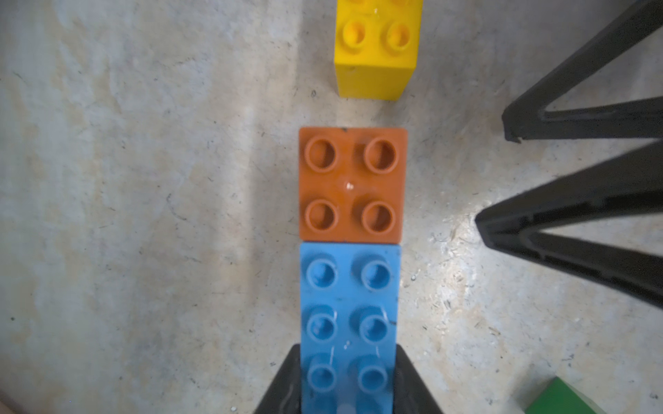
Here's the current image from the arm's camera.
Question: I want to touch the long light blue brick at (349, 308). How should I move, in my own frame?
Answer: You'd move 0.1 inches to the right, 1.4 inches up and 0.5 inches back.

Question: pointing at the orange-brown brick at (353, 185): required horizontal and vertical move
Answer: I'd say 0.2 inches to the right and 2.6 inches up.

